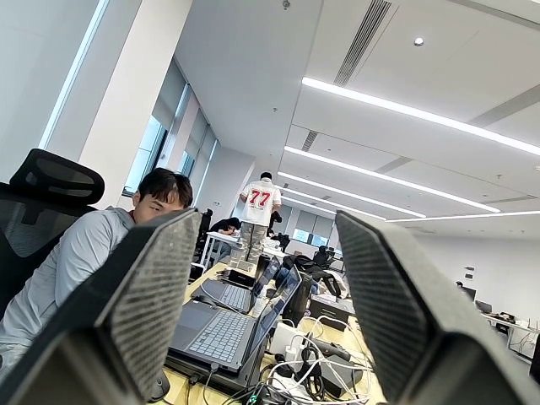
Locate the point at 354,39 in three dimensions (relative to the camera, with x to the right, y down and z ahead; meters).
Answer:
(0.707, -1.375, 2.076)

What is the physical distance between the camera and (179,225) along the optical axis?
0.263 ft

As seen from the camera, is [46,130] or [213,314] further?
[46,130]

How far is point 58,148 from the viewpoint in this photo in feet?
4.108

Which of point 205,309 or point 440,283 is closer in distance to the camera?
point 440,283

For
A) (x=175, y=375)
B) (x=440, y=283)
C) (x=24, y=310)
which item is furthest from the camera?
(x=24, y=310)

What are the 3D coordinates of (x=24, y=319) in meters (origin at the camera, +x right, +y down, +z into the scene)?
(-0.690, 0.316, 0.716)

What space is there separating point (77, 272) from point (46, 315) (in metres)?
0.142

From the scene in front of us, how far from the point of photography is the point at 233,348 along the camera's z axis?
0.651m

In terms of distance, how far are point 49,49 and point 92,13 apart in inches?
11.26

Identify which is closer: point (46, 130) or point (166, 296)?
point (166, 296)

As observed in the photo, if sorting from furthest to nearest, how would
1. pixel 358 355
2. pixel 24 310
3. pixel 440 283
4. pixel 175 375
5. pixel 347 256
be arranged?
1. pixel 358 355
2. pixel 24 310
3. pixel 175 375
4. pixel 347 256
5. pixel 440 283

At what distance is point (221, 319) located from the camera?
2.669 ft

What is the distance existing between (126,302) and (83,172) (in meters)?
1.197

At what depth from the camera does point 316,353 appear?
2.107 ft

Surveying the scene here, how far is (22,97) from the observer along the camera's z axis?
120.3cm

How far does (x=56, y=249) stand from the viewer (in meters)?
0.833

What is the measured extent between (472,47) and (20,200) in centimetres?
277.9

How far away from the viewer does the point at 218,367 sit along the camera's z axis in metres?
0.558

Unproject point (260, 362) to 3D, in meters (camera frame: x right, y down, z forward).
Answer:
(-0.019, 0.385, 0.640)

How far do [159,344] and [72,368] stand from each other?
0.026m

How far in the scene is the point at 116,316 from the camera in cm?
5.3

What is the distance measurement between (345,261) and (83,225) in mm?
939
